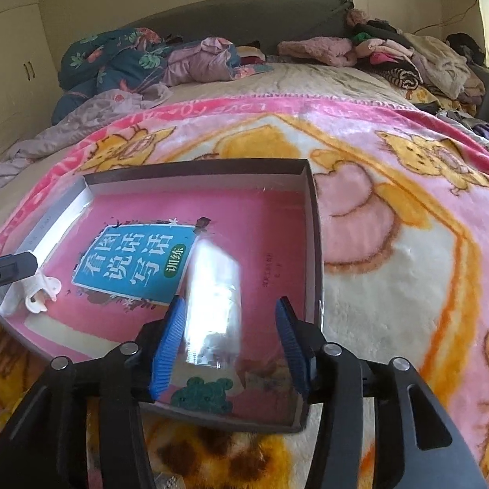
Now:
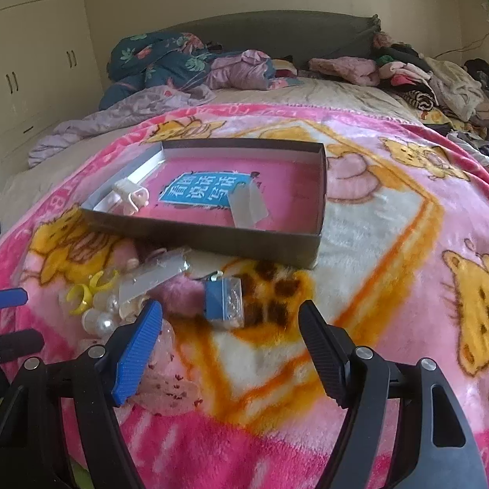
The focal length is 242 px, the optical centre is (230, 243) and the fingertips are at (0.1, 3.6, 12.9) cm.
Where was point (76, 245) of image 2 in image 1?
out of view
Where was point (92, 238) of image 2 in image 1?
[10, 339]
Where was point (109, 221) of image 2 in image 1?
[9, 330]
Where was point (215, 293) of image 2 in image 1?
out of view
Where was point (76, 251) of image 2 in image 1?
out of view
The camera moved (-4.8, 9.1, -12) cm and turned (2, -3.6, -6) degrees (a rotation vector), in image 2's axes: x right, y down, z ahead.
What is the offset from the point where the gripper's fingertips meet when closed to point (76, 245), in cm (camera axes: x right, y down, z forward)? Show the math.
Same point in image 1: out of view, so can't triangulate
Depth: about 28.5 cm
Right of the camera: about -21.1 cm
Down from the camera: about 0.3 cm
Offset = (right, down, depth) - fingertips = (-21.1, 0.3, 28.5) - (0.1, 3.6, 12.9) = (-21.2, -3.3, 15.6) cm
Between the fingers? no
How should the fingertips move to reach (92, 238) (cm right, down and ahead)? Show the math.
Same point in image 1: (10, 339)
Lens distortion: too large to triangulate
Depth: about 29.7 cm
Right of the camera: about -19.1 cm
Down from the camera: about -0.7 cm
Offset = (right, down, depth) - fingertips = (-19.1, -0.7, 29.7) - (0.1, 3.6, 12.9) = (-19.2, -4.3, 16.8) cm
Between the fingers? no
